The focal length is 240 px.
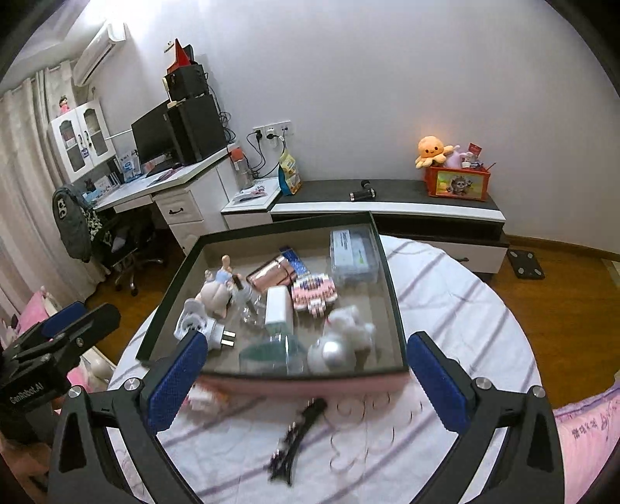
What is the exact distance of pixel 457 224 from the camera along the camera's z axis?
927 millimetres

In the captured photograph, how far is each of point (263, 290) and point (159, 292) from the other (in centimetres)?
163.1

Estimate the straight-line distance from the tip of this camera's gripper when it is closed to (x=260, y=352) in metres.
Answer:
0.091

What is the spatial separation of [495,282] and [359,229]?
1.209 metres

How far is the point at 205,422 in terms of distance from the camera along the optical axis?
198 millimetres

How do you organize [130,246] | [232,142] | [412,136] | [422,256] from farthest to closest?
[130,246] → [232,142] → [412,136] → [422,256]

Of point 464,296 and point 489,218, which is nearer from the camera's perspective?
point 464,296

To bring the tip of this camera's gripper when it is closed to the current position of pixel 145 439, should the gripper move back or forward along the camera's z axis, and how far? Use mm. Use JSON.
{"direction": "back", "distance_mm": 90}

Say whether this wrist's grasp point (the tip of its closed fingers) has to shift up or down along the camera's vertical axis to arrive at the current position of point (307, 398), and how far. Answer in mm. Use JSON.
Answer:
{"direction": "down", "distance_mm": 90}

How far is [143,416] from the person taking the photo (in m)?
0.050

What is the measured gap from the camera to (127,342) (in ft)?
4.003

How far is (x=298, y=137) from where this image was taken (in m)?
1.236

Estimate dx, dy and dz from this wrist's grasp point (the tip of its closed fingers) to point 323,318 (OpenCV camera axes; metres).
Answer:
(0.019, 0.024, 0.141)

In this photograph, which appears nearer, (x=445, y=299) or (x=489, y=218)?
(x=445, y=299)

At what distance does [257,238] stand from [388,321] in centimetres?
23.1

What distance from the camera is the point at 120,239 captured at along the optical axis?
1421 mm

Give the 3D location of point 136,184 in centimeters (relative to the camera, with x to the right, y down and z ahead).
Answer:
(-124.9, -60.1, 136.9)

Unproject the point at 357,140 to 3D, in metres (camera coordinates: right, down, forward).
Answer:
(0.282, -0.685, 1.155)

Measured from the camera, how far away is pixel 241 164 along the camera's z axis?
51.85 inches

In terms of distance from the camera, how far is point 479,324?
0.707 feet

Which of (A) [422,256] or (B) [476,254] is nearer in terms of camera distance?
(A) [422,256]

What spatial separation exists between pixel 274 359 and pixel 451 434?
0.179 meters

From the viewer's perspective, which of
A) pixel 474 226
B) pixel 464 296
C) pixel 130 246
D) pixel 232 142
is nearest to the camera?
pixel 464 296

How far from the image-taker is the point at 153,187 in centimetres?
105.4

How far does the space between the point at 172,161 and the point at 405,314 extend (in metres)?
1.665

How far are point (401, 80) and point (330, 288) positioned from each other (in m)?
1.204

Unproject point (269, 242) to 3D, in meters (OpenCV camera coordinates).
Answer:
(-0.056, -0.037, 0.370)
